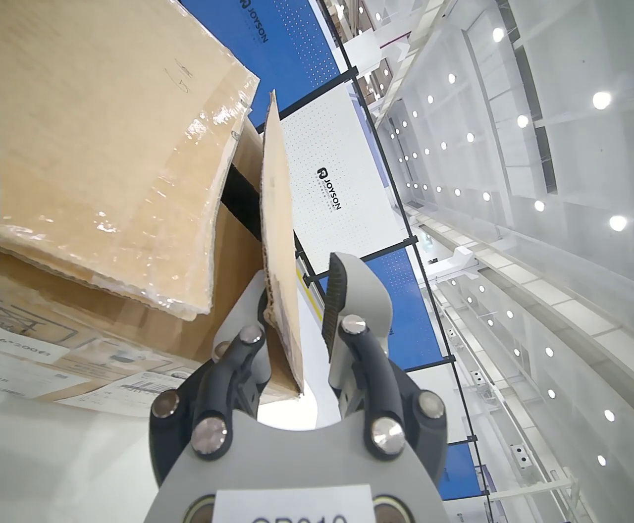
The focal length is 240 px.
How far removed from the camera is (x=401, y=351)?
2692mm

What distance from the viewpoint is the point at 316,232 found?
93.77 inches

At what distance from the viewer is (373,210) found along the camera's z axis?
219.1 centimetres

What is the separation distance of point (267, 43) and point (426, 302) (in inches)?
108.90

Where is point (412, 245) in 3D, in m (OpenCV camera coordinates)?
(1.003, -0.238, 2.253)

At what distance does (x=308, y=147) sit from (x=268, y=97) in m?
0.540

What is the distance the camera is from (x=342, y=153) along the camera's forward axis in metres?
2.052

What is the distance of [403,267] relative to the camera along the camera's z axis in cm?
233.9

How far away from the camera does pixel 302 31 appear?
5.698 ft

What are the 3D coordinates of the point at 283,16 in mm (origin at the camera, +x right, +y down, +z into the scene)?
(-174, -2030, 1715)

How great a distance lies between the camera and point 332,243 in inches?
94.28

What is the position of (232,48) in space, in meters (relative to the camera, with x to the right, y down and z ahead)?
(-0.623, -1.901, 1.879)

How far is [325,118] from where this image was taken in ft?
6.454

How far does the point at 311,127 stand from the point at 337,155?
32.6cm

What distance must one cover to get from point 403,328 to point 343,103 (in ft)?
7.386

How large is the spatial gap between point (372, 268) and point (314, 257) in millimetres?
593

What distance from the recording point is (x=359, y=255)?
2383 millimetres

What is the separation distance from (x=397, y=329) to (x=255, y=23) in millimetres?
3118

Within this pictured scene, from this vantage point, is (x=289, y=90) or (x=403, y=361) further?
(x=403, y=361)
